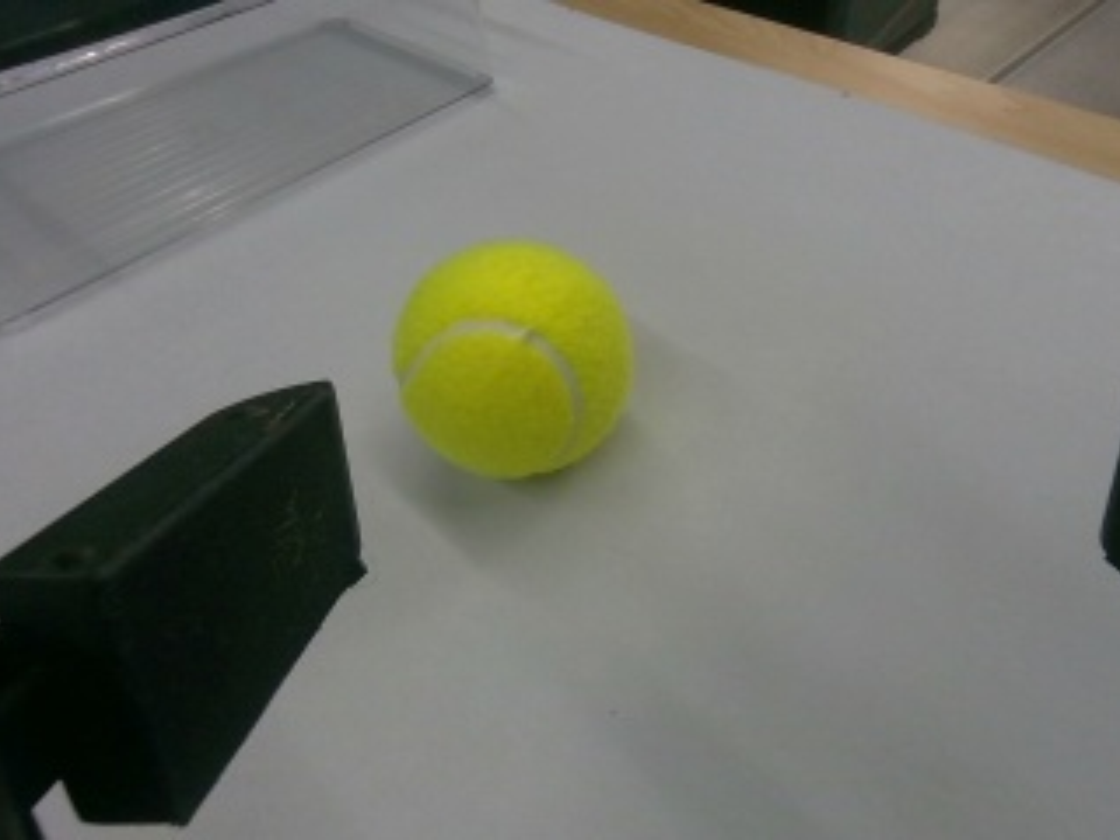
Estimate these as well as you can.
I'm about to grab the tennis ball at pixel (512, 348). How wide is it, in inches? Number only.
2.5
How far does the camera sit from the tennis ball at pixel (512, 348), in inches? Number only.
7.3
